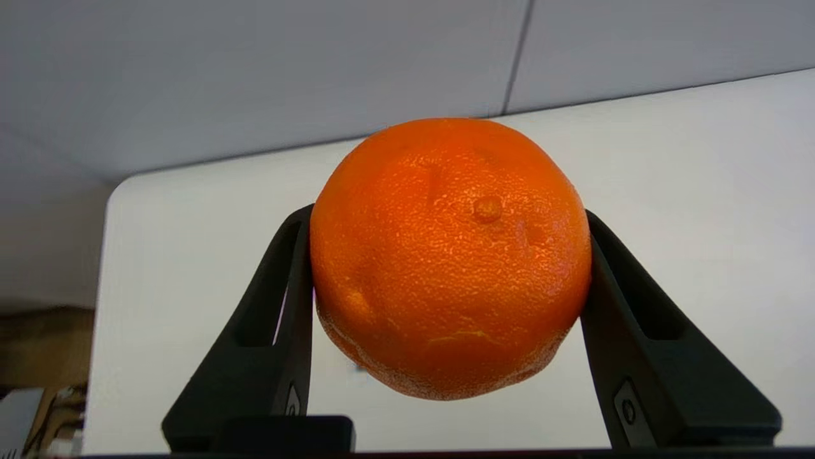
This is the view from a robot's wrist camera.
true width of the orange - 6.4 cm
measured depth of the orange - 8.1 cm
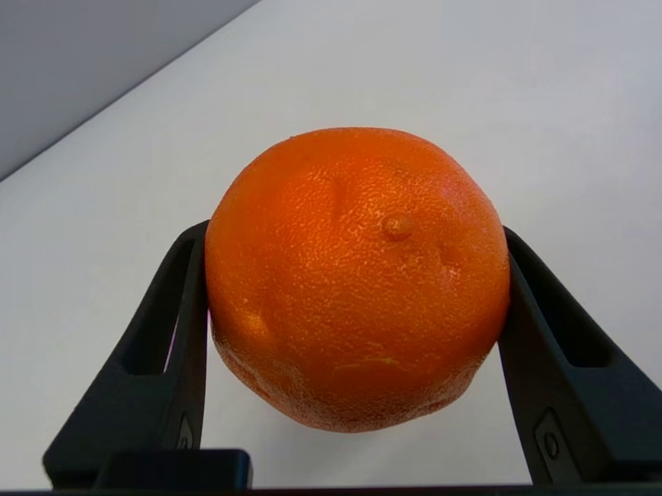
measured depth of the orange - 8.1 cm
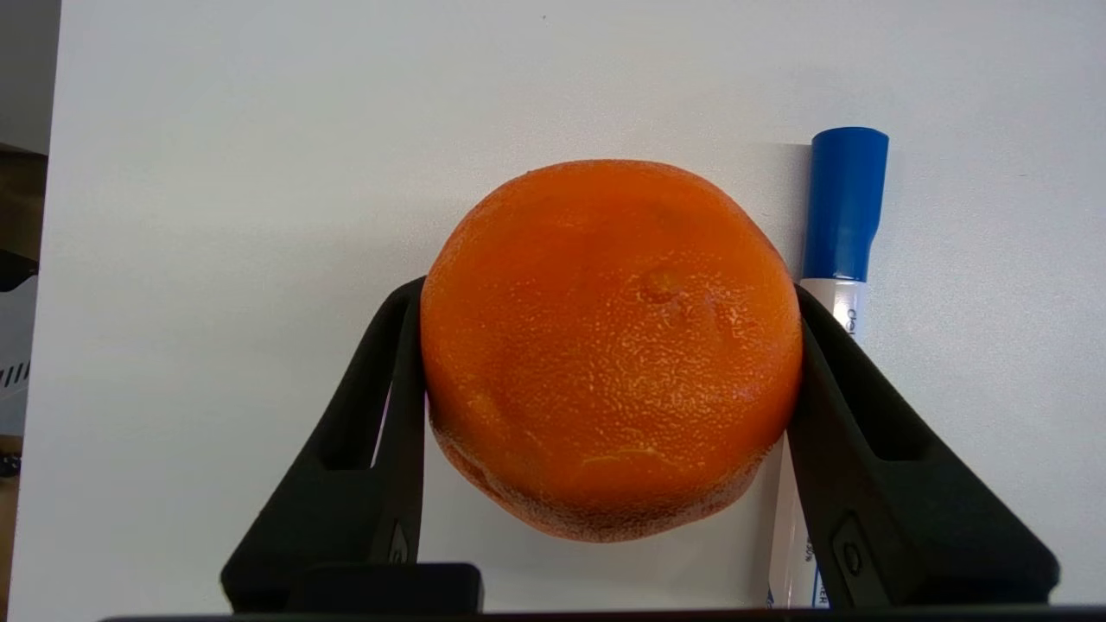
measured depth of the orange - 8.2 cm
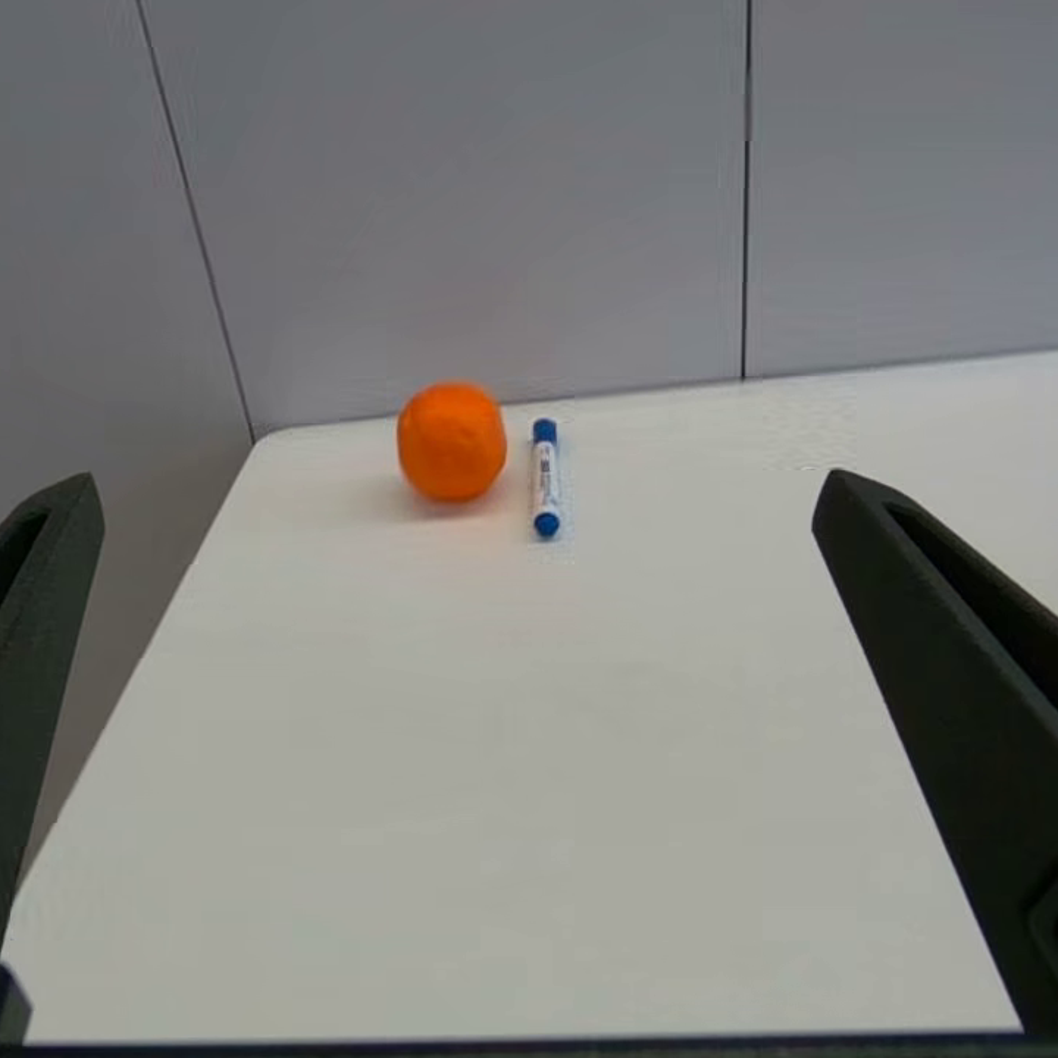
measured depth of the small dimpled bright-orange fruit - 61.1 cm
